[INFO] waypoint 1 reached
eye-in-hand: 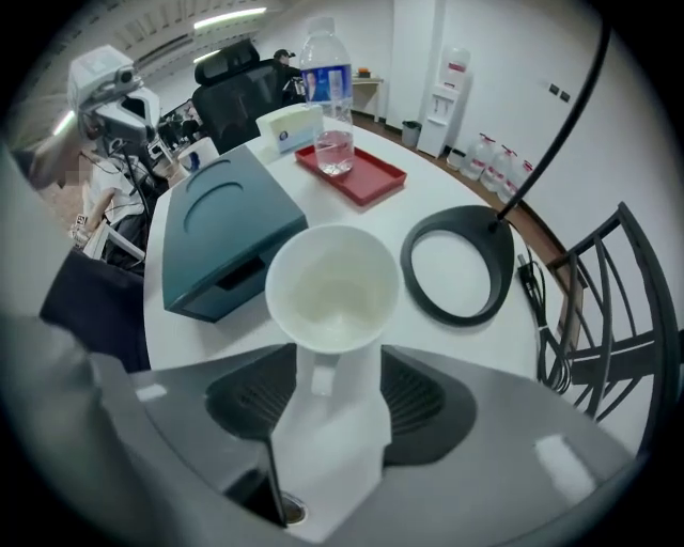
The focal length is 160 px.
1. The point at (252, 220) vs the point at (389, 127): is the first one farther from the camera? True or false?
False
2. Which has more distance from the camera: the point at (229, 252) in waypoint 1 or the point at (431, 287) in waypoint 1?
The point at (431, 287) in waypoint 1
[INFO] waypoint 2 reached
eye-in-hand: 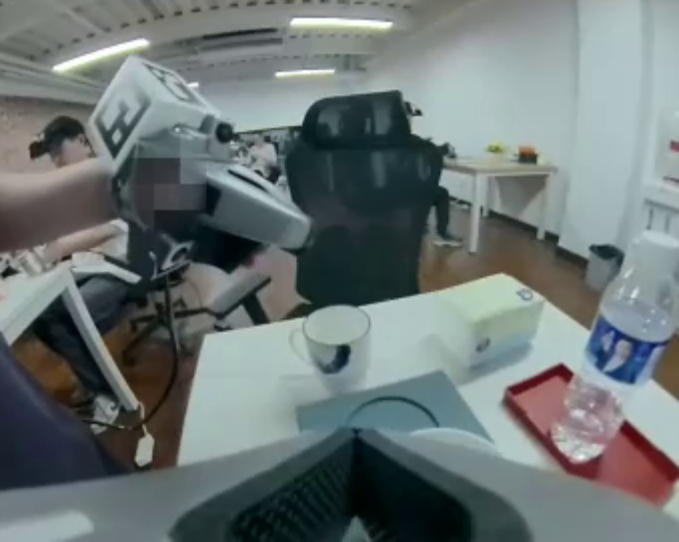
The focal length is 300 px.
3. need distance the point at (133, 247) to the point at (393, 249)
Approx. 78.5 cm
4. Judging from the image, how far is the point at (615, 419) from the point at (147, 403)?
Approx. 171.2 cm
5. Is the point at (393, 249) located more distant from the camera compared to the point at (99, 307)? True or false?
False
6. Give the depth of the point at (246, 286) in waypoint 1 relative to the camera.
Approx. 15.0 cm
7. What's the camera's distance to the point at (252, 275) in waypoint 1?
Approx. 14.6 cm
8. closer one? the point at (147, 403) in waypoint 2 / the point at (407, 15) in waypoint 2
The point at (147, 403) in waypoint 2
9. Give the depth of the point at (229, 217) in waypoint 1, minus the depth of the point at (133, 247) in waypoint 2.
-8.5 cm
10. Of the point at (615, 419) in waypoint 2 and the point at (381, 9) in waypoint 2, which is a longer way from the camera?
The point at (381, 9) in waypoint 2
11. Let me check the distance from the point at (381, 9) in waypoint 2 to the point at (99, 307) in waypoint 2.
Approx. 424.3 cm
